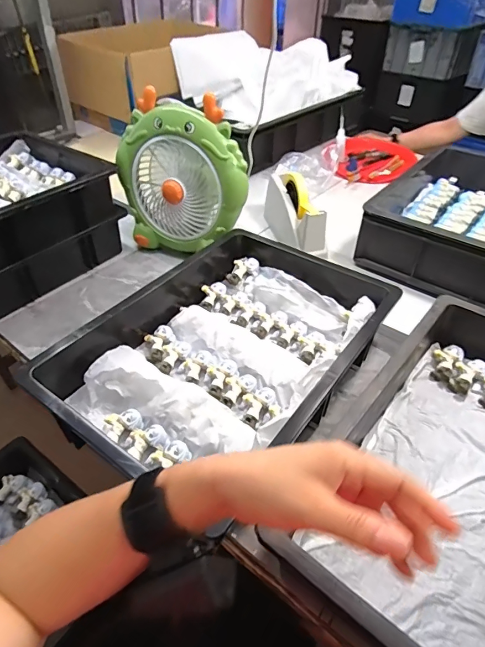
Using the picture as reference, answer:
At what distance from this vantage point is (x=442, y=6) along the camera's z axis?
75.72 inches

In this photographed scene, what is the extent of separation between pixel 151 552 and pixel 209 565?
4.1 cm

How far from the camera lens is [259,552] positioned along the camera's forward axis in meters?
0.410

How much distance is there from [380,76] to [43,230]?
7.385 feet

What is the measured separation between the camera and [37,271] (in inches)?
27.01

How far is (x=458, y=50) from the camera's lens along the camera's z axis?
6.535ft

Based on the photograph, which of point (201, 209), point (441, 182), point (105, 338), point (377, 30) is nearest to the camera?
point (105, 338)

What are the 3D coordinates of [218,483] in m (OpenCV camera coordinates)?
(-0.015, 0.099, 0.249)

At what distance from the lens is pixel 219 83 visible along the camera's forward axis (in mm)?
1287

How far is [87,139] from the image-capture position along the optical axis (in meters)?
1.375

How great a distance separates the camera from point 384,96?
230.0 cm

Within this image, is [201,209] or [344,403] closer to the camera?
[344,403]

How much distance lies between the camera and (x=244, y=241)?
2.324 feet

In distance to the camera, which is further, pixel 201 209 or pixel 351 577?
pixel 201 209

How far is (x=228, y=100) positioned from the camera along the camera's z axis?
131.8 cm

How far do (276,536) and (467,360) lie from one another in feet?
1.308

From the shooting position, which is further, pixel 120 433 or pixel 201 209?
pixel 201 209

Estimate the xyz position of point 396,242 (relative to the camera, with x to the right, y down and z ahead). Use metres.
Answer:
(0.268, -0.140, 0.725)

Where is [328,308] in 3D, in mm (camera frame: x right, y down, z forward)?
(133, -22, 640)

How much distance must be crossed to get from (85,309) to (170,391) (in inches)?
12.04

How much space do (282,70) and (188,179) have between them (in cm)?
72.5

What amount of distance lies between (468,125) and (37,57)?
4.187 ft

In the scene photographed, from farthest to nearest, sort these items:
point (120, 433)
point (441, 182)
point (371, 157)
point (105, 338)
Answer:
point (371, 157)
point (441, 182)
point (105, 338)
point (120, 433)
